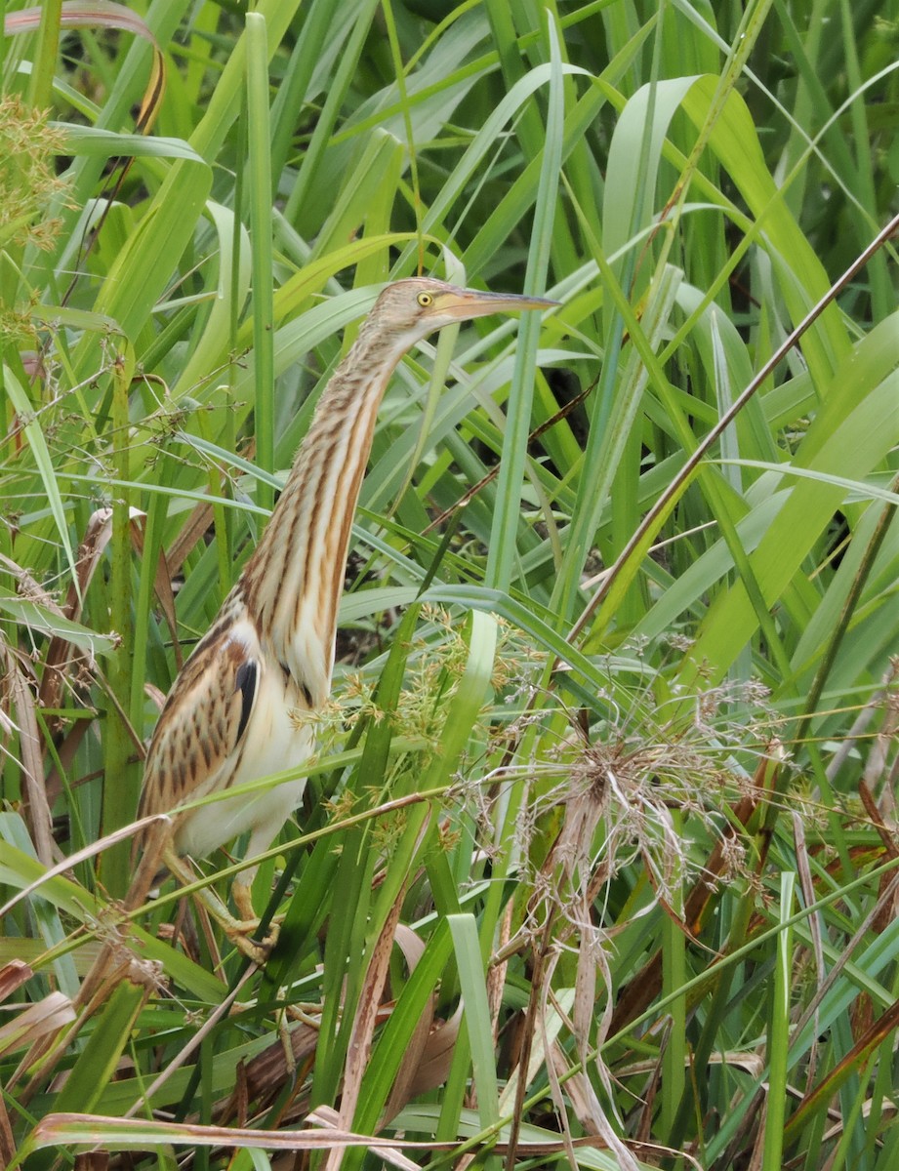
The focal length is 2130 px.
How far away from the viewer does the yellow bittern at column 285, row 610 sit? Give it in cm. 92.4 centimeters
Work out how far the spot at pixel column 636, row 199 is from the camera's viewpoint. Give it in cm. 86.4 centimeters
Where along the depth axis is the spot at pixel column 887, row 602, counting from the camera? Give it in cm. 90.9 centimeters
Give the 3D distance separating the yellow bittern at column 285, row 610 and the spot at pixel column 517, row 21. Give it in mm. 316 millimeters
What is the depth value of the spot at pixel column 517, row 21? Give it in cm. 102.3 centimeters
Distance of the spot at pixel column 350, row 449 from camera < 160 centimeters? yep
